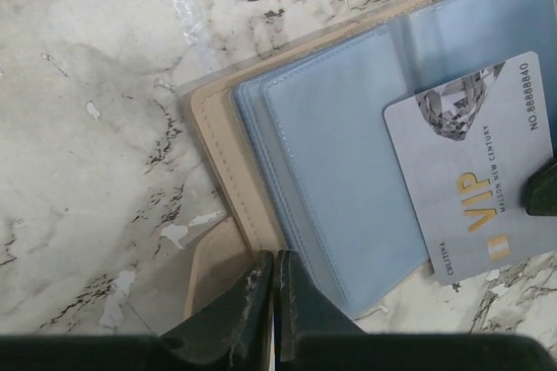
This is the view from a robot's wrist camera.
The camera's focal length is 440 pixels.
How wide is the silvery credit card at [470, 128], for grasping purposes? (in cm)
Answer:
5.4 centimeters, roughly.
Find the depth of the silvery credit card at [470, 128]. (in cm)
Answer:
Somewhere near 15.8 centimeters.
